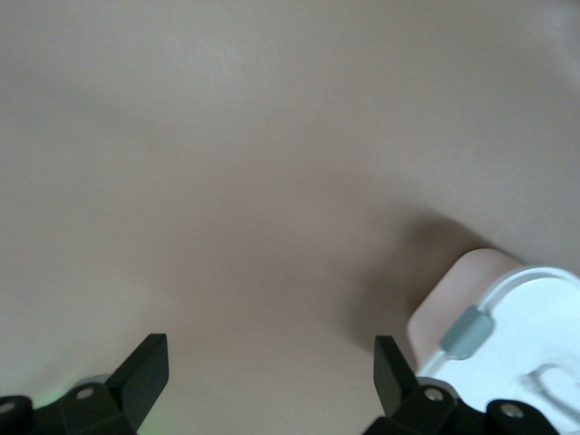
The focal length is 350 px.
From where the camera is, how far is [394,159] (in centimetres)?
50.3

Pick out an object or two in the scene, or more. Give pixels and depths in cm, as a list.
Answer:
- box (508, 336): 40.5 cm

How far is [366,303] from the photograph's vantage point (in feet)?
1.861

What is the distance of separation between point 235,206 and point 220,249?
0.074 metres

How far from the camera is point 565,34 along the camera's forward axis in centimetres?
45.4

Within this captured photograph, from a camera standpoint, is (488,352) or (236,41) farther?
(236,41)

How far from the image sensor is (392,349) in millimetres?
133

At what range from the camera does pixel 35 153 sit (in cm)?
51.3

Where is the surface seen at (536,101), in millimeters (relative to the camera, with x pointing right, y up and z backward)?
(333, 165, -477)

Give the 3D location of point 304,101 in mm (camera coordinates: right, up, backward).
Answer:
(17, 166, -485)

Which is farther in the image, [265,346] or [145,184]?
[265,346]

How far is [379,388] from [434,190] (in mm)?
426

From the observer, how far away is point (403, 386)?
0.373ft

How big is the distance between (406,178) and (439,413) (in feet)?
1.472

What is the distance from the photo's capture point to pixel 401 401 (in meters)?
0.112

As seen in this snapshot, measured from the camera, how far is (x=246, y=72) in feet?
1.563

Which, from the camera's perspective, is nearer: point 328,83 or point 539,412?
point 539,412

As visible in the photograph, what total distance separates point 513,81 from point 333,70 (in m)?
0.243
